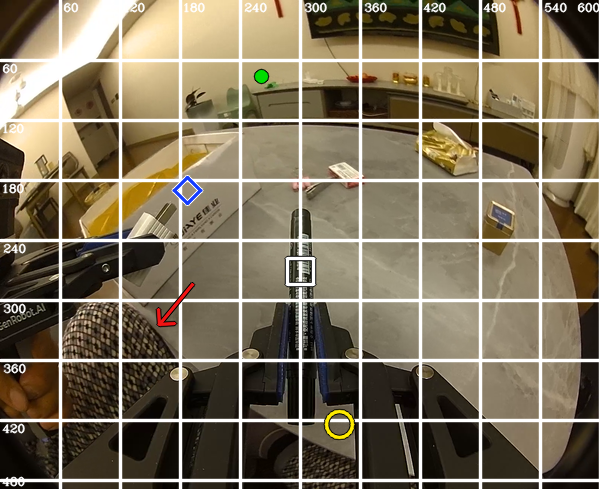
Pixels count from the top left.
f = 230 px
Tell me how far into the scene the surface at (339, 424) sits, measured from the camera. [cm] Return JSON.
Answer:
{"estimate_cm": 16.3}
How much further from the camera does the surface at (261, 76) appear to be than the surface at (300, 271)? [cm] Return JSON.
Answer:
{"estimate_cm": 162.7}
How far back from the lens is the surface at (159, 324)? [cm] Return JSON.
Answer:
{"estimate_cm": 26.7}
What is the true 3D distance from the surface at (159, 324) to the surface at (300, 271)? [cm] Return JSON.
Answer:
{"estimate_cm": 25.2}
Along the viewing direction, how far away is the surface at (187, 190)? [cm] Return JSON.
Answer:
{"estimate_cm": 30.1}
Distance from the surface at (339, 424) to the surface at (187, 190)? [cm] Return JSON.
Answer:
{"estimate_cm": 34.1}
